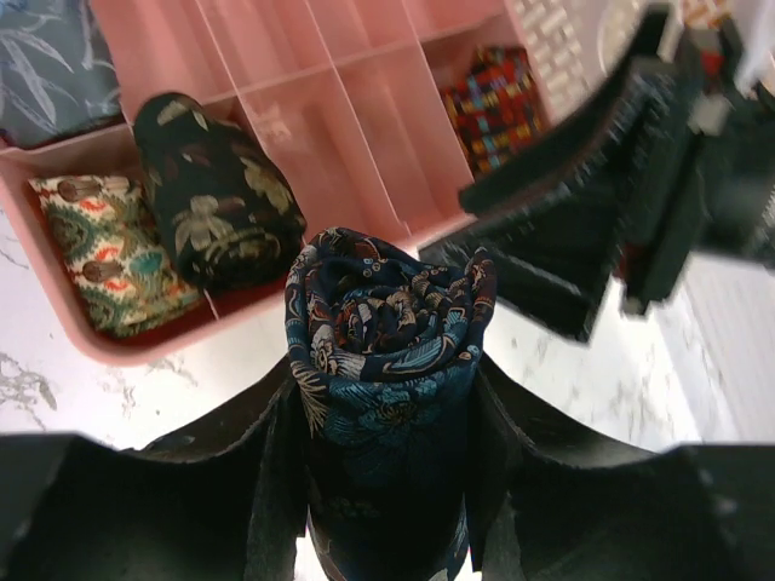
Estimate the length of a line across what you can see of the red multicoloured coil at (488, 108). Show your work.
True span ≈ 5.3 cm
Endpoints: (452, 123), (537, 90)
Span in the image = √((537 - 452)² + (123 - 90)²) = 91 px
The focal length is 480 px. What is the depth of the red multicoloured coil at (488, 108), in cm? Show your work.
Distance = focal length × true span / span in the image = 480 × 5.3 / 91 = 28.0 cm
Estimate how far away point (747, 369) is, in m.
0.482
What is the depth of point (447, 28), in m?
0.307
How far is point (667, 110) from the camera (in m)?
0.131
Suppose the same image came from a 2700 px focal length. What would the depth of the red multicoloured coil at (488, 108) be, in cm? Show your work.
Distance = focal length × true span / span in the image = 2700 × 5.3 / 91 = 157.3 cm
